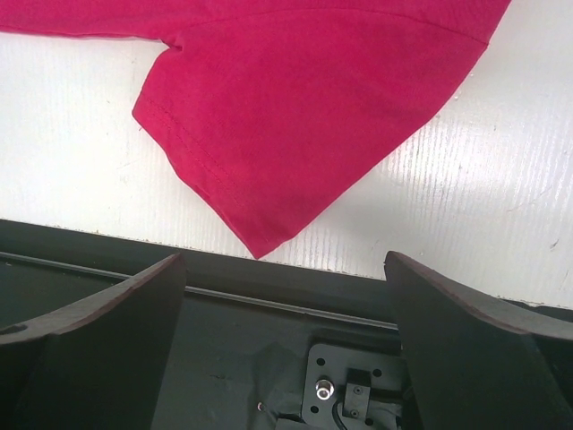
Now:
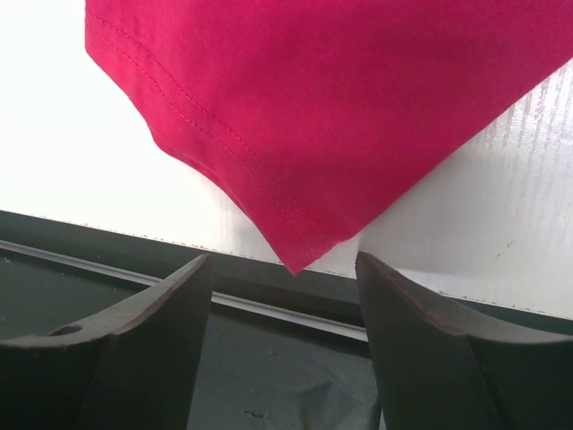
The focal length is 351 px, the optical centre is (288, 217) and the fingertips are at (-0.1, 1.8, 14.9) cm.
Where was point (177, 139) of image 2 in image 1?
[190, 172]
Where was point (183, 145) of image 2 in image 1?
[193, 176]
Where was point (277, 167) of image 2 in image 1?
[249, 194]
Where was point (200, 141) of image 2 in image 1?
[204, 175]
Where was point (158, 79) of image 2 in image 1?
[182, 137]
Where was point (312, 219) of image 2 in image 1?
[270, 225]
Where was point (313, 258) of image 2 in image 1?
[269, 250]
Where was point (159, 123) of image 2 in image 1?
[178, 164]
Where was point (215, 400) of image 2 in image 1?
[186, 370]
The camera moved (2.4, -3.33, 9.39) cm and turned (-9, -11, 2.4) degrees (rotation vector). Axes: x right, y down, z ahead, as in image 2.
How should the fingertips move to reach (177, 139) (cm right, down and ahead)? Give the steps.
Same point in image 1: (190, 172)
Lens distortion: small
With the camera's turn undone = (190, 172) rotated by (9, 11, -2.4) degrees = (255, 120)
Shift in x = 255 - 177 = 78 px
Pixels from centre = 255 - 288 = -33 px
Depth = (focal length * move right - pixels from centre * move ahead) / shift = (351 * 2.4 - (-33) * 9.39) / 78 = (842.4 - (-309.87)) / 78 = 1152.27 / 78 = 14.8 cm
Right of the camera = (x - centre x) * depth / focal length = (177 - 288) * 14.8 / 351 = -4.7 cm
Down from the camera = (y - centre y) * depth / focal length = (139 - 217) * 14.8 / 351 = -3.3 cm
Offset = (right, down, depth) - fingertips = (-4.7, -3.3, 14.8) - (-0.1, 1.8, 14.9) = (-4.6, -5.1, -0.1) cm
Between the fingers? no
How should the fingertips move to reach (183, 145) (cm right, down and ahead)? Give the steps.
Same point in image 1: (193, 176)
Lens distortion: small
With the camera's turn undone = (193, 176) rotated by (9, 11, -2.4) degrees = (258, 123)
Shift in x = 258 - 183 = 75 px
Pixels from centre = 258 - 288 = -30 px
Depth = (focal length * move right - pixels from centre * move ahead) / shift = (351 * 2.4 - (-30) * 9.39) / 75 = (842.4 - (-281.7)) / 75 = 1124.1 / 75 = 15.0 cm
Right of the camera = (x - centre x) * depth / focal length = (183 - 288) * 15.0 / 351 = -4.5 cm
Down from the camera = (y - centre y) * depth / focal length = (145 - 217) * 15.0 / 351 = -3.1 cm
Offset = (right, down, depth) - fingertips = (-4.5, -3.1, 15.0) - (-0.1, 1.8, 14.9) = (-4.4, -4.9, 0.1) cm
Between the fingers? no
